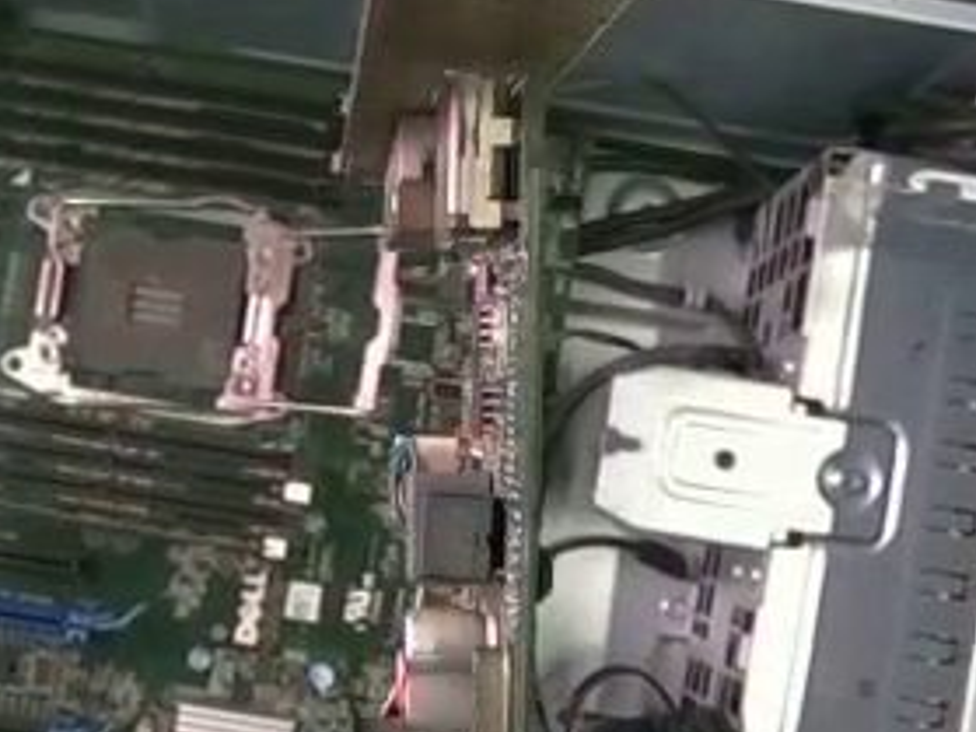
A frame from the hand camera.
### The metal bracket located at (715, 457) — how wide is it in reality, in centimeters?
Looks like 4.7cm.

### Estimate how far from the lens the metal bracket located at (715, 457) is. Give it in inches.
Estimated at 15.9in.

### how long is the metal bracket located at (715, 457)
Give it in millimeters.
My estimate is 86mm.

